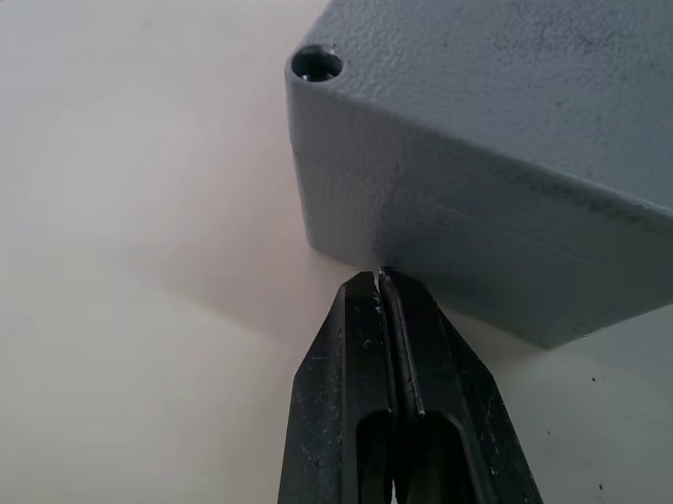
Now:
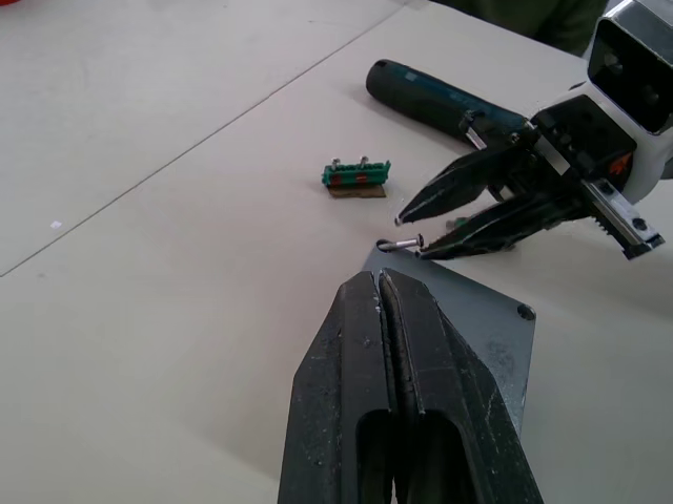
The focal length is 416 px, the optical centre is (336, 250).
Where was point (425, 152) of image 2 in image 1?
out of view
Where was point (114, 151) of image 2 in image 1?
out of view
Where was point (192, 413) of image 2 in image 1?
[198, 209]
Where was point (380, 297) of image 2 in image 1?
on the gripper
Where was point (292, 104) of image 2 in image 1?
out of view
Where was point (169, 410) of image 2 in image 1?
[163, 208]
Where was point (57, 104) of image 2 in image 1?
out of view
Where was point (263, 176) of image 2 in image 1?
out of view
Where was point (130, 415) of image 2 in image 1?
[105, 220]
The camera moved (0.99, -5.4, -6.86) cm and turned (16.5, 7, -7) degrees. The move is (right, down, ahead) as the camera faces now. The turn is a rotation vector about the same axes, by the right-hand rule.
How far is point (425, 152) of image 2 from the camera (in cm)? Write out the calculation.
In image 1: out of view, so can't triangulate
Depth by eye ≈ 33.5 cm
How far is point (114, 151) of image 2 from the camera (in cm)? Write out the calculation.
In image 1: out of view, so can't triangulate
Depth by eye ≈ 27.3 cm
